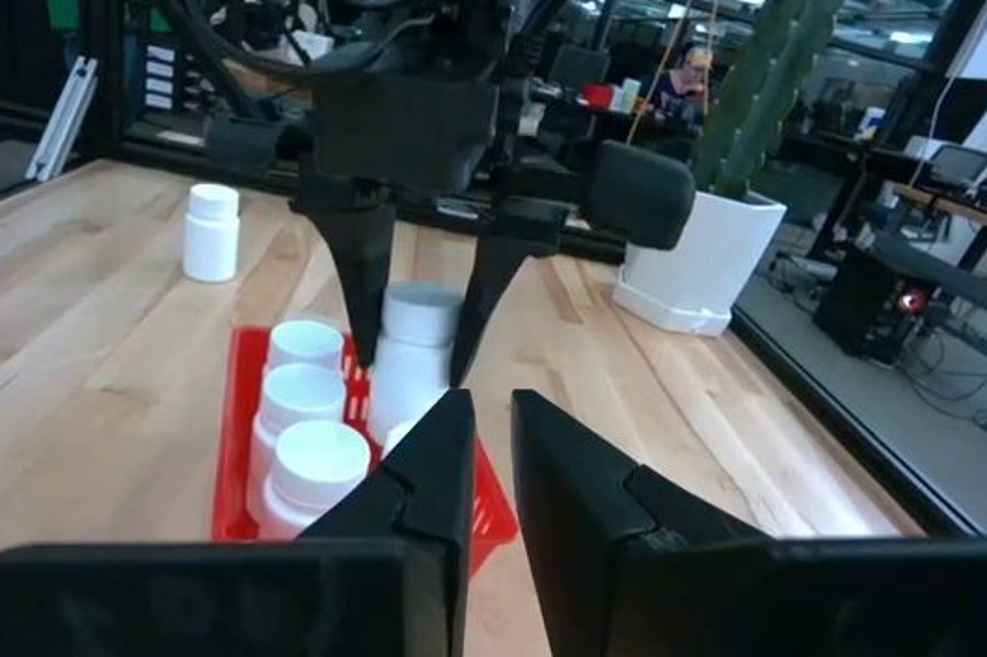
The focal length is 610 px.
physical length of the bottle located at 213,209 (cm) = 7.8
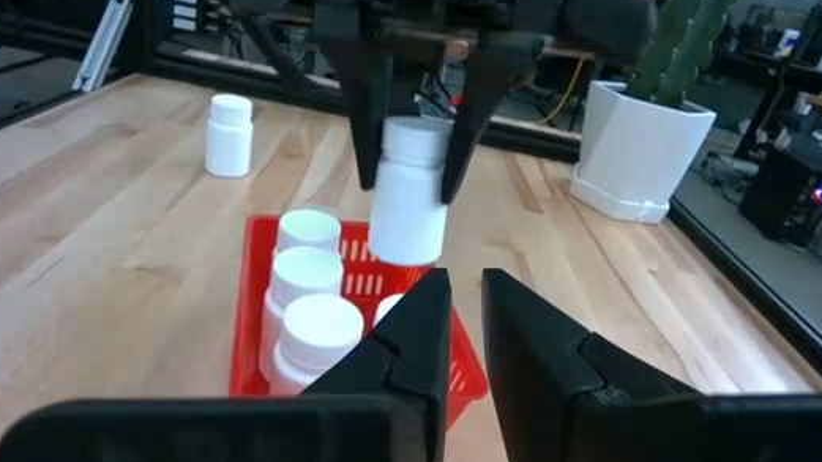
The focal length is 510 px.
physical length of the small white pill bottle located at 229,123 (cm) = 7.8
